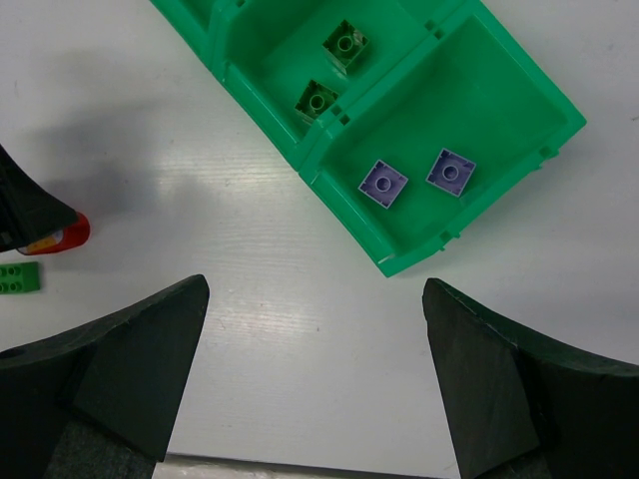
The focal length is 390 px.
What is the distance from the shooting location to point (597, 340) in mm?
341

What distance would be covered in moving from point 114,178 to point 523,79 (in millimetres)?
382

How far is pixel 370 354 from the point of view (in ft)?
1.217

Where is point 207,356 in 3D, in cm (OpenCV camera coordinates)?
(-12.2, 12.0, 39.5)

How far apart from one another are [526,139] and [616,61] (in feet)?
0.348

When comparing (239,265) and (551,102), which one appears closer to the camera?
(551,102)

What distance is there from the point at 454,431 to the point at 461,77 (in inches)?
12.04

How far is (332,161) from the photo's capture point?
0.337 meters

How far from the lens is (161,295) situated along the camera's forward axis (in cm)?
12.0

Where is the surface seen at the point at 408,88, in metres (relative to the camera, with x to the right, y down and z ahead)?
(0.065, -0.119, 0.312)

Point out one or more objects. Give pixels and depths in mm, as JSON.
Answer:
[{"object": "tray", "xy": [479, 110], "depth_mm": 337}]

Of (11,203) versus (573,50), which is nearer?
(11,203)

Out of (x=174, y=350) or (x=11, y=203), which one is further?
(x=11, y=203)

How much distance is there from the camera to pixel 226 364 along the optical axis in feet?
1.287

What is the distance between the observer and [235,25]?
0.299 m

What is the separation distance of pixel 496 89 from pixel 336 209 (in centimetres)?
15.9

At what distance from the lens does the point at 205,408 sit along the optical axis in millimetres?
398

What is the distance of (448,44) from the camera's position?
290mm
